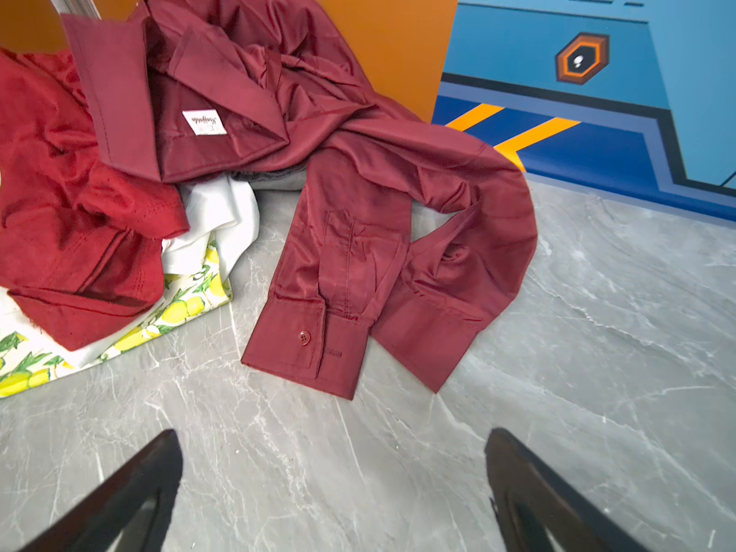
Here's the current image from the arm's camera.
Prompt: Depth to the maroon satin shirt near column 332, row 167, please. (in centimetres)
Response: It's about 30.4 cm away.

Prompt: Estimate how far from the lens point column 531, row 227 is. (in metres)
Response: I'd say 0.302 m.

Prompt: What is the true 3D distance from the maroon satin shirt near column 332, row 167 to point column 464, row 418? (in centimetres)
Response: I'd say 23.5 cm.

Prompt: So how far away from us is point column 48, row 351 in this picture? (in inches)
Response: Maybe 9.4 in.

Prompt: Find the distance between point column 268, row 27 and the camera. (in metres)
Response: Depth: 0.363 m.

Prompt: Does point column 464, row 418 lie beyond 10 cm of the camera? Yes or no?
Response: Yes.

